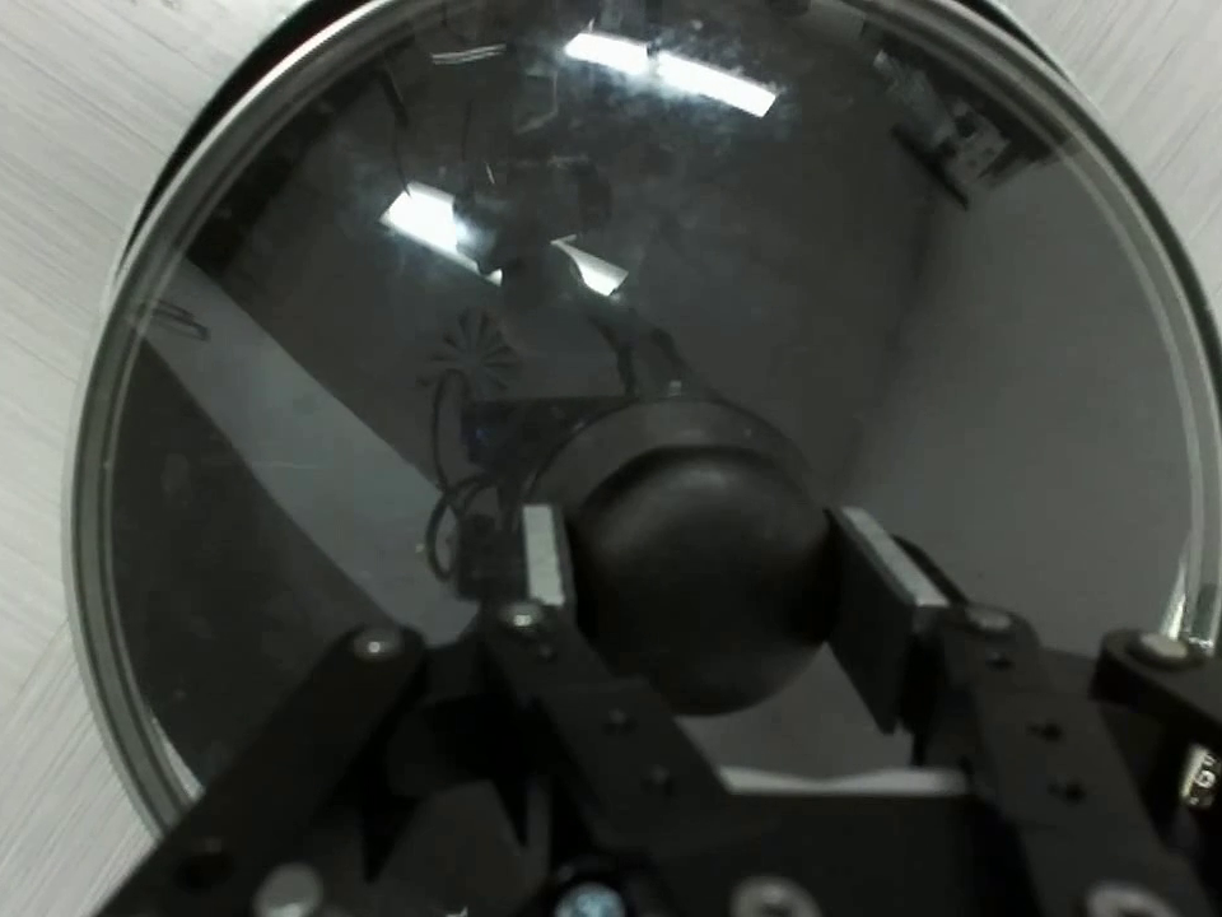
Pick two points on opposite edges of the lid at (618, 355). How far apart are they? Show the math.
True size ≈ 25.0 cm
Endpoints: (80, 444), (1185, 263)
Apparent size = √((1185 - 80)² + (444 - 263)²) = 1120 px
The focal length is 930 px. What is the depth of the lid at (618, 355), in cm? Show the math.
Depth = focal length × true size / apparent size = 930 × 25.0 / 1120 = 20.8 cm
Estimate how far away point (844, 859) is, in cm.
8.7
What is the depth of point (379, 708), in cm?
10.5
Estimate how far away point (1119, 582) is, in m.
0.217
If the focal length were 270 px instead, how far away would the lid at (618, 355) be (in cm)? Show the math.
Depth = focal length × true size / apparent size = 270 × 25.0 / 1120 = 6.0 cm
